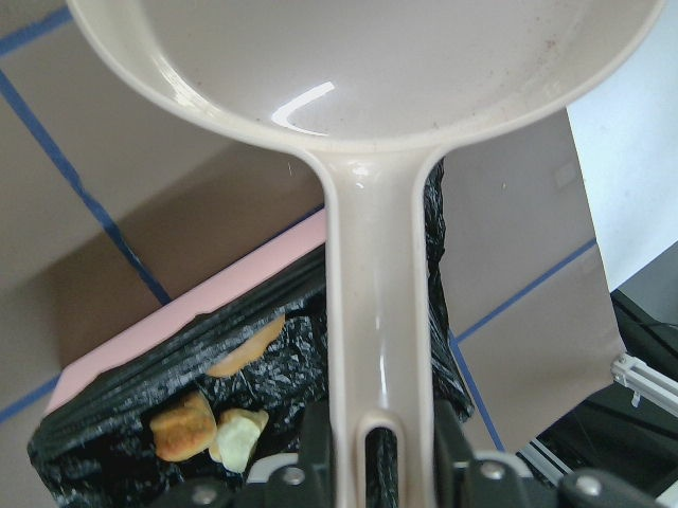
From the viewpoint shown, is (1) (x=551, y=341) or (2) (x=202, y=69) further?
(1) (x=551, y=341)

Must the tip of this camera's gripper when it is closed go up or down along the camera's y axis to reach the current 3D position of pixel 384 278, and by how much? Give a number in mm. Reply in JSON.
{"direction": "up", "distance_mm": 50}

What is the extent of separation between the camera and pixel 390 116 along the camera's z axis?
0.217 metres

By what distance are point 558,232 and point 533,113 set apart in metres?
0.453

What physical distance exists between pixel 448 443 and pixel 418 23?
0.179 meters

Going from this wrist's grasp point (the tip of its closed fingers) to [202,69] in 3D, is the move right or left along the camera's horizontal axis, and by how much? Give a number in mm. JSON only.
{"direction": "left", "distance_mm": 72}

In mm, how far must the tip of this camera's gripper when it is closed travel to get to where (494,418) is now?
509

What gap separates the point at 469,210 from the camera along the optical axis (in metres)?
0.526

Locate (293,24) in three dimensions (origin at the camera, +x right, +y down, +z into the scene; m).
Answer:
(-0.021, -0.103, 0.221)

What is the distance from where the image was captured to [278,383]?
460 mm

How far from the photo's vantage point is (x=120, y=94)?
39.0 cm

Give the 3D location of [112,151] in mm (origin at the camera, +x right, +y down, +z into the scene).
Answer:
(-184, -83, 397)

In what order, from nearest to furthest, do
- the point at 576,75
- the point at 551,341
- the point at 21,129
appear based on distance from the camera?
the point at 576,75 < the point at 21,129 < the point at 551,341

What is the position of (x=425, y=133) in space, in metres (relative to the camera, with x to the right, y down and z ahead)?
(0.036, -0.051, 0.208)

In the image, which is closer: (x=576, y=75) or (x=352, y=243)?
(x=352, y=243)

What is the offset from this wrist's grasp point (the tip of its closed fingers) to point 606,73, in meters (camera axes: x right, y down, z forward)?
(0.079, -0.120, 0.008)

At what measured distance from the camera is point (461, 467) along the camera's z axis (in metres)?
0.113

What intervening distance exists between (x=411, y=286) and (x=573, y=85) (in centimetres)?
9.5

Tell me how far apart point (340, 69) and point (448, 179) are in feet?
1.001

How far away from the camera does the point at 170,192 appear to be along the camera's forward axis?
41.9cm

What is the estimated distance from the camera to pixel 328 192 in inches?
6.25

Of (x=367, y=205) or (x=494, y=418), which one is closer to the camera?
(x=367, y=205)

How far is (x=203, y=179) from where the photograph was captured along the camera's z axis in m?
0.426

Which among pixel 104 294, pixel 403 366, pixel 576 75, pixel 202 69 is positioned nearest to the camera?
pixel 403 366

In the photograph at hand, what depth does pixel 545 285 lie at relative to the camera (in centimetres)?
59.1

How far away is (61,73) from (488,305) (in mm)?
471

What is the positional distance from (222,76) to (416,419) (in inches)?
6.44
